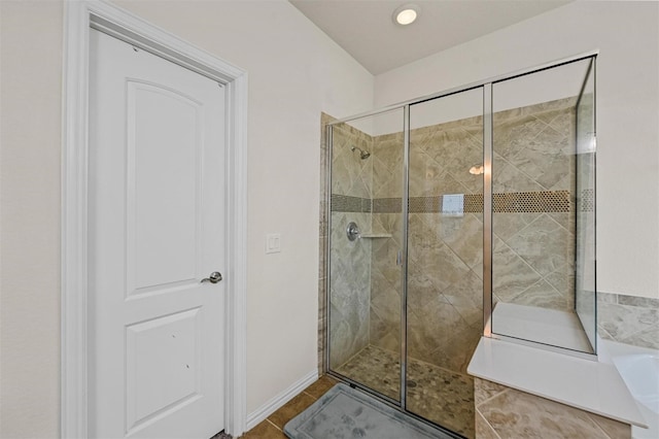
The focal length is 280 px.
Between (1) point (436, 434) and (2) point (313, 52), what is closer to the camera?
(1) point (436, 434)

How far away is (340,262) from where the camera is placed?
2252 millimetres

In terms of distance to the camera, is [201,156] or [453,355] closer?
[201,156]

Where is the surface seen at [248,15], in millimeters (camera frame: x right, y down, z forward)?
(-461, -1160, 1579)

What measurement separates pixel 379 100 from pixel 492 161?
156 cm

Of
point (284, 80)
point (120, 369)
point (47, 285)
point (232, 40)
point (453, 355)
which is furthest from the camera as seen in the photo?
point (453, 355)

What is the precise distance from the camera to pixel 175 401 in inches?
53.6

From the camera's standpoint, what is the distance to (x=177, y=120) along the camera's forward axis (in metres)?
1.35

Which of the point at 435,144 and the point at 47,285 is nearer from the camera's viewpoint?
the point at 47,285

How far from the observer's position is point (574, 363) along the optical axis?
4.00 ft

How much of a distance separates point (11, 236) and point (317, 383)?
74.3 inches

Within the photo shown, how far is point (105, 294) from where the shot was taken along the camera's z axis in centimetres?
114

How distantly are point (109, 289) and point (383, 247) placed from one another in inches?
65.8

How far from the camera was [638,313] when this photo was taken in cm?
160

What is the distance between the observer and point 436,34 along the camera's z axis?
7.05ft

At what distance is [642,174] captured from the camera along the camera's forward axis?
5.23ft

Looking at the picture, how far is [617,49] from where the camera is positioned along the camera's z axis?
1.68 meters

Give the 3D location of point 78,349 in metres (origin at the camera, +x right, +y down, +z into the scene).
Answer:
(-0.91, 0.47, 1.01)

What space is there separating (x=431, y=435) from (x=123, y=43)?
2.47 meters

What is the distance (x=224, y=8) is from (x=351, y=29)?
1018mm

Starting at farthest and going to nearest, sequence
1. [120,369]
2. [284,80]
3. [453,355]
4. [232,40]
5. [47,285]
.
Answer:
[453,355] > [284,80] > [232,40] > [120,369] > [47,285]

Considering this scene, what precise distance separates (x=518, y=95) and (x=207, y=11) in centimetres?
189

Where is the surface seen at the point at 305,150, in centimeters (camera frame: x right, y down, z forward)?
(-17, -49, 198)
